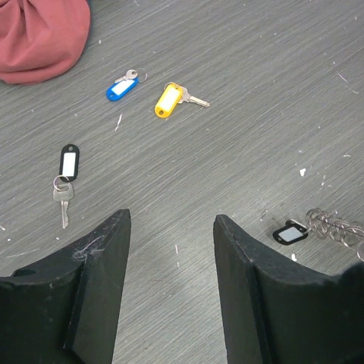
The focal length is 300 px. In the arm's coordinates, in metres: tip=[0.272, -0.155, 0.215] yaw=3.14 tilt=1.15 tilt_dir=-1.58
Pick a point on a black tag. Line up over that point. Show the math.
Black tag: pixel (288, 234)
Spot straight below the gripper: (168, 243)
Gap right in the image: about 0.134 m
Gap up in the image: about 0.010 m
Image right, in the arm's axes = (cos(yaw), sin(yaw)) = (cos(3.14), sin(3.14)) = (-1.000, 0.002)
Image up, in the arm's axes = (-sin(yaw), cos(yaw)) = (-0.002, -1.000)
Move = gap right * image right + gap up * image up = 0.134 * (-1.000, 0.002) + 0.010 * (-0.002, -1.000) = (-0.134, -0.010) m
New position = tip + move = (0.272, -0.155) + (-0.134, -0.010) = (0.138, -0.165) m
Distance to move = sqrt((-0.134)^2 + (-0.010)^2) = 0.134 m
Lined up before moving (within 0.02 m)? 0.134 >= 0.02, so no
